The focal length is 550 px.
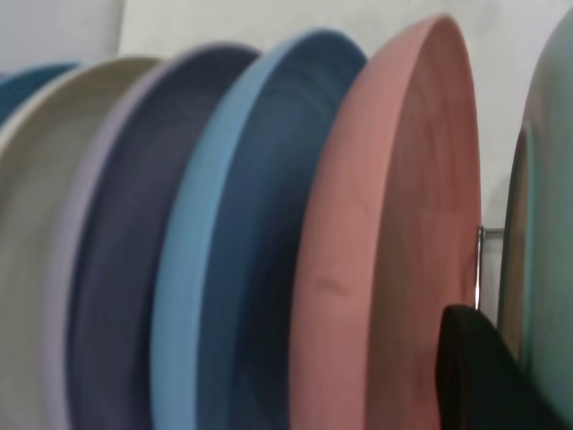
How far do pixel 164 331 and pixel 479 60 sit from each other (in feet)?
0.874

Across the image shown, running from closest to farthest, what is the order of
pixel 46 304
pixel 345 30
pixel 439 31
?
pixel 46 304, pixel 439 31, pixel 345 30

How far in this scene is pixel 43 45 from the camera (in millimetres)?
388

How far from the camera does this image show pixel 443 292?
0.274 m

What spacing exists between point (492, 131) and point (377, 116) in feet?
0.668

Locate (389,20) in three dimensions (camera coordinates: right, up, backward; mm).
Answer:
(61, 126, -346)

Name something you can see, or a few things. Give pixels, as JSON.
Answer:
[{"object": "salmon plate", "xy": [393, 252]}, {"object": "green plate", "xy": [546, 224]}]

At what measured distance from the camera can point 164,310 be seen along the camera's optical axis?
0.126m

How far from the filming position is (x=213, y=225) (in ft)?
0.411

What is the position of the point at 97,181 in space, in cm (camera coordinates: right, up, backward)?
(-5.1, 1.0, -14.4)

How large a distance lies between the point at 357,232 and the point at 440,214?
0.161 meters

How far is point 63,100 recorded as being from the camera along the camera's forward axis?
0.184m

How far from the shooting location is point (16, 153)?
0.171m

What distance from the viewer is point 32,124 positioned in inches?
6.87

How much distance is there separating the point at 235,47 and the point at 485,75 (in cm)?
17.9

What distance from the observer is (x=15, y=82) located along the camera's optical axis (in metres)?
0.203

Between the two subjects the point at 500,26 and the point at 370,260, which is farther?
the point at 500,26

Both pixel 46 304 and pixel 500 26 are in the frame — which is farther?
pixel 500 26
